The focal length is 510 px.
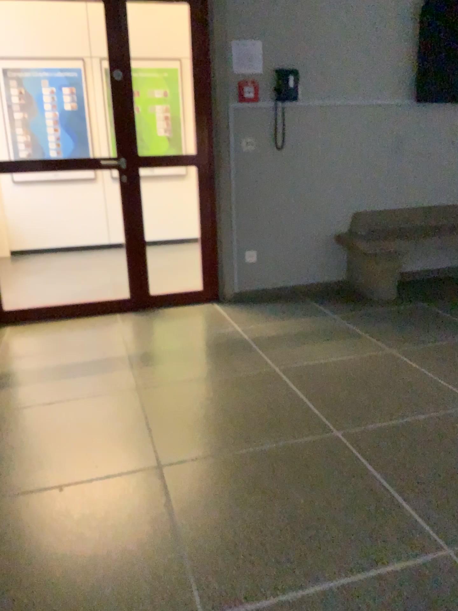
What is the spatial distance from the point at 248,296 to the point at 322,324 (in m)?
0.80

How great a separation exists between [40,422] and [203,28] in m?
2.76

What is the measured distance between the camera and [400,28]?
3791mm

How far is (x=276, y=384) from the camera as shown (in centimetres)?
250

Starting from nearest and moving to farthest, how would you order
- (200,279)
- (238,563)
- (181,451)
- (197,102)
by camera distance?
(238,563) < (181,451) < (197,102) < (200,279)

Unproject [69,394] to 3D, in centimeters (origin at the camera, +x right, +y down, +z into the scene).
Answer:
(-76, 46, 246)

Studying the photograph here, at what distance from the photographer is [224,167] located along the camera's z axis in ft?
12.2

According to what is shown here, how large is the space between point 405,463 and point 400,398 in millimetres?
504

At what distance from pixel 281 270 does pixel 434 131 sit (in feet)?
5.42

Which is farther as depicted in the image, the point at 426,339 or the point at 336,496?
the point at 426,339

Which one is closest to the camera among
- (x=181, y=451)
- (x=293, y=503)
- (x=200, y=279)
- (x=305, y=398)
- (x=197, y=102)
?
(x=293, y=503)

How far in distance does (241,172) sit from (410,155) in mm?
1416

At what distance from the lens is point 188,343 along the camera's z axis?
305 cm

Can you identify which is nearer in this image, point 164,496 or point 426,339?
point 164,496

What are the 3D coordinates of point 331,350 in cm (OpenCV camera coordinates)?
(59, 29, 290)

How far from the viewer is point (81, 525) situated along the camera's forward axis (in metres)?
1.58

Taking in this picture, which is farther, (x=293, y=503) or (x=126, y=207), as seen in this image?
(x=126, y=207)

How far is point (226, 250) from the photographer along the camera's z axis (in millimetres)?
3887

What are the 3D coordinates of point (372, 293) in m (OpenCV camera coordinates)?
(1.07, -0.04, 3.80)

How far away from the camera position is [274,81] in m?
3.62

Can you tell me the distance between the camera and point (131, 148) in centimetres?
356

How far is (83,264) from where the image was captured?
3.73m

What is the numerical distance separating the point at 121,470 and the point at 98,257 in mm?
2188
